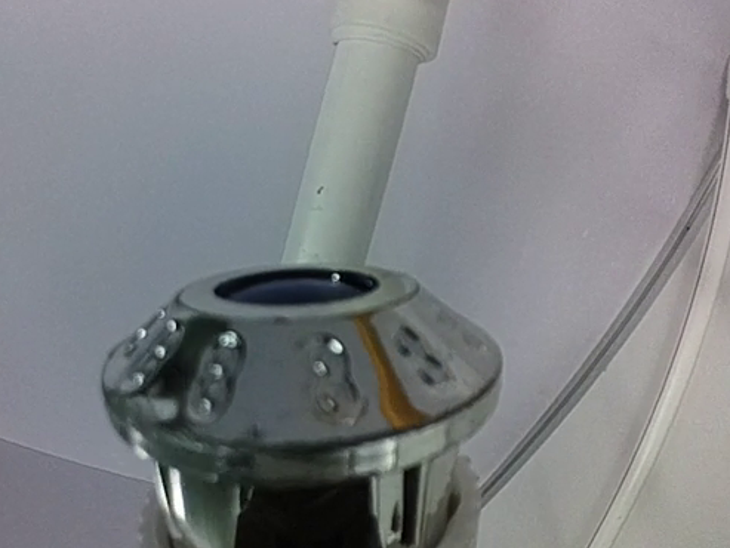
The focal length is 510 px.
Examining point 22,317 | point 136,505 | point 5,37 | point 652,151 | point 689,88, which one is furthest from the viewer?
point 136,505

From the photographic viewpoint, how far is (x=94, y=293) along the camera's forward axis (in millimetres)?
530

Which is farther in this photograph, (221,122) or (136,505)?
(136,505)

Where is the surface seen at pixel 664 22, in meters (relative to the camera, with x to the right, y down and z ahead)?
(0.276, -0.227, 0.375)

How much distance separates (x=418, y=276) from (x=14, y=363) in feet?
1.881

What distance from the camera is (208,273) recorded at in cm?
51.9

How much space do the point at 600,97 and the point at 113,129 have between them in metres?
0.448

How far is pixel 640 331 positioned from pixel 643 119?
22.6 centimetres

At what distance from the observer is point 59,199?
17.96 inches

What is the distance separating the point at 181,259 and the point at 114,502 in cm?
51.0

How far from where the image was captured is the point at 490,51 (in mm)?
397

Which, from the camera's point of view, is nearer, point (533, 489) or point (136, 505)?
point (533, 489)

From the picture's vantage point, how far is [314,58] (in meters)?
0.395

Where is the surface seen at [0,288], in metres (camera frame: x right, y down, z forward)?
(-0.451, 0.014, 0.522)

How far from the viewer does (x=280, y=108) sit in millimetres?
419

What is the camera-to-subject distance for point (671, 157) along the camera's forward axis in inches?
17.77

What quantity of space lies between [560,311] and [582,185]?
0.521 ft

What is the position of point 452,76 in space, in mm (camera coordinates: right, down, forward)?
(76, -167, 409)

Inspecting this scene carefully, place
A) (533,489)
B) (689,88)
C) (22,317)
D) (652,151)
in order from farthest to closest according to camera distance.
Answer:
(533,489), (22,317), (652,151), (689,88)

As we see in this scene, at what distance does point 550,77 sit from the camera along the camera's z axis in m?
0.410

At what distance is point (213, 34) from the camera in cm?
37.7

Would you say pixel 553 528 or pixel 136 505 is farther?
pixel 136 505

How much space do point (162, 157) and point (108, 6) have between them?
0.150m
